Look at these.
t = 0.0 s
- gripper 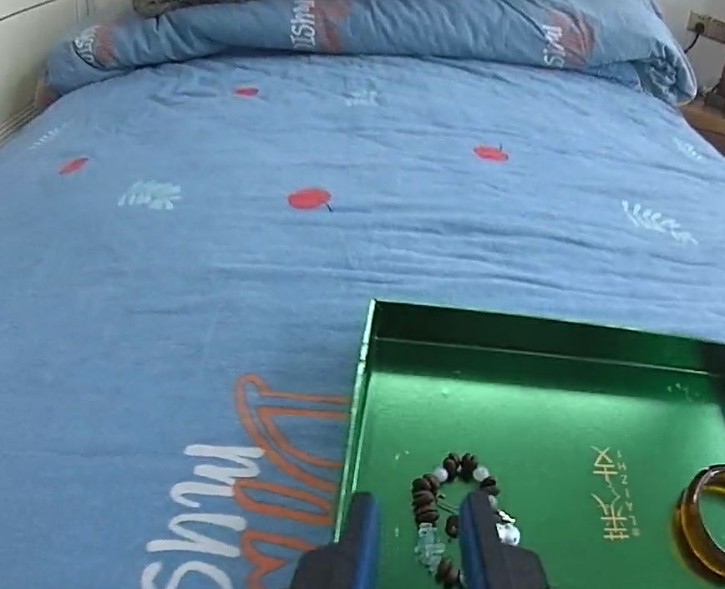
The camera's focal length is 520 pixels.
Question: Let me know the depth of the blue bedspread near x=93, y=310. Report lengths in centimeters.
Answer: approx. 38 cm

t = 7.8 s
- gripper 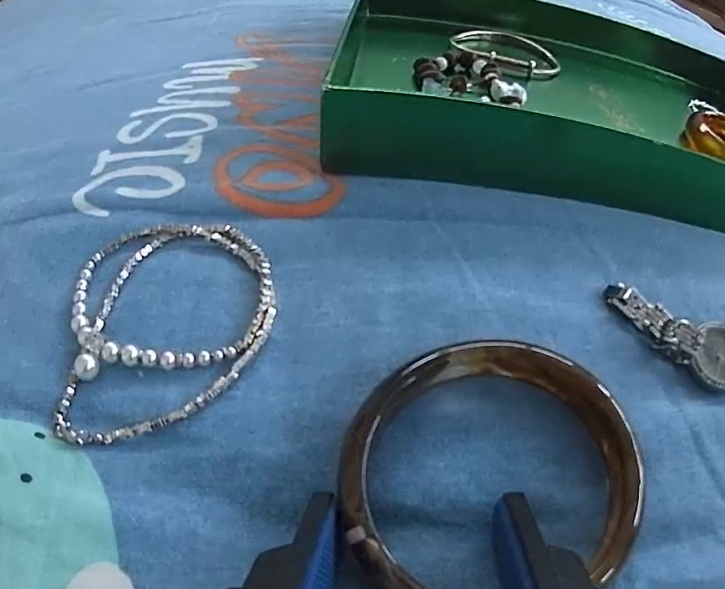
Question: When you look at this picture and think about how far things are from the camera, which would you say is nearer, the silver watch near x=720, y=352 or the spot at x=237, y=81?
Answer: the silver watch near x=720, y=352

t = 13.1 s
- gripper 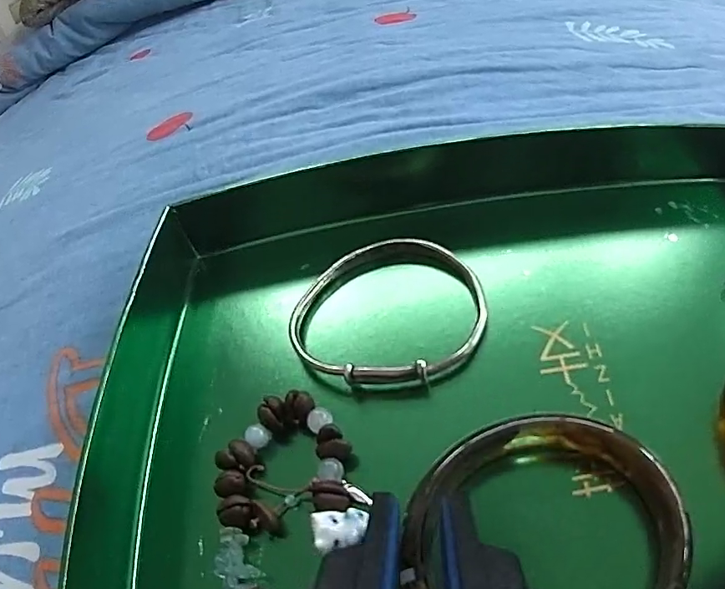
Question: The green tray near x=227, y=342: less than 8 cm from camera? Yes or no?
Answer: no

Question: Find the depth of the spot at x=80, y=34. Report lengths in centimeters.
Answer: approx. 87 cm

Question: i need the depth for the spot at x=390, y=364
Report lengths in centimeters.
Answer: approx. 17 cm

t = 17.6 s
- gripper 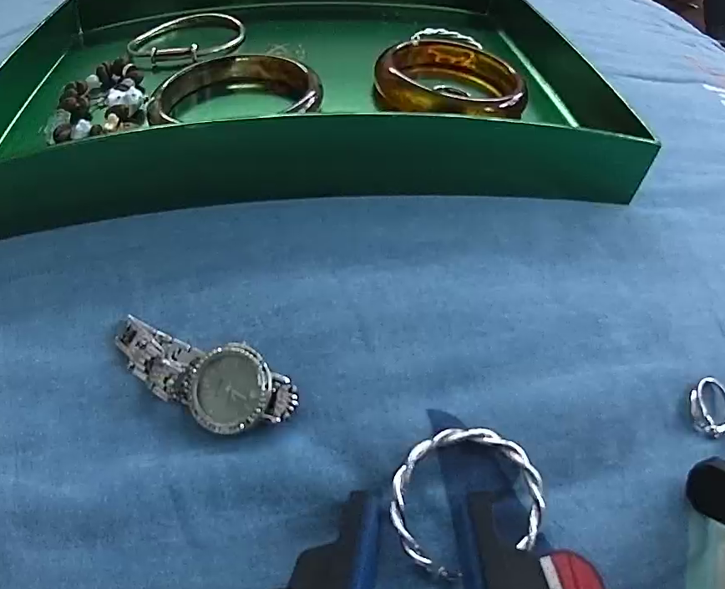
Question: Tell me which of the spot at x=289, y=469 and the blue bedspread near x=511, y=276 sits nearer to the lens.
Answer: the spot at x=289, y=469

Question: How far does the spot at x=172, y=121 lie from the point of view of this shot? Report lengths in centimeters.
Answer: approx. 19 cm

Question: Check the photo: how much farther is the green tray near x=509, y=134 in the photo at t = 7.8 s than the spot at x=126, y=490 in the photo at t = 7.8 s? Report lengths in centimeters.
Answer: approx. 6 cm

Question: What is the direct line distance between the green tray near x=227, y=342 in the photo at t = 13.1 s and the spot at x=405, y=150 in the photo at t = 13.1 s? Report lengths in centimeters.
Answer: approx. 11 cm

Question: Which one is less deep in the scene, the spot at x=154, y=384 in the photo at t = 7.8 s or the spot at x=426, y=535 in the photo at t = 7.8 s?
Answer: the spot at x=426, y=535 in the photo at t = 7.8 s

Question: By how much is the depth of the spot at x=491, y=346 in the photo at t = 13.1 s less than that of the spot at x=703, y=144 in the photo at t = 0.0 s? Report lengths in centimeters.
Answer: 65 cm

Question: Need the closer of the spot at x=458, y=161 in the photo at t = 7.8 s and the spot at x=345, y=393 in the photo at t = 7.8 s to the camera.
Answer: the spot at x=345, y=393 in the photo at t = 7.8 s

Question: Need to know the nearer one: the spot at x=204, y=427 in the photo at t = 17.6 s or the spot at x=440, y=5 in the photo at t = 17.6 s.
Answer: the spot at x=204, y=427 in the photo at t = 17.6 s

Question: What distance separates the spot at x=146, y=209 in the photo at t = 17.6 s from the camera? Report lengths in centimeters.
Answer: approx. 17 cm

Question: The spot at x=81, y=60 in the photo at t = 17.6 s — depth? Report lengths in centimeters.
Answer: approx. 26 cm

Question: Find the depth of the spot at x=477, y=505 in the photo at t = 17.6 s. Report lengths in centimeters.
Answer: approx. 10 cm

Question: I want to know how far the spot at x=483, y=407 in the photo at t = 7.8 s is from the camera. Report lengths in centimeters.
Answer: approx. 13 cm

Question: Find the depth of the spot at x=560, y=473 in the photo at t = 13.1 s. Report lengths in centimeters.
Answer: approx. 13 cm

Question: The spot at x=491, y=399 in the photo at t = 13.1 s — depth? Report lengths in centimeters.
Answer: approx. 15 cm

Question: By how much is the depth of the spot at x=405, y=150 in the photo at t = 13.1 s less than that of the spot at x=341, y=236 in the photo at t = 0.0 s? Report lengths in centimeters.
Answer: 25 cm

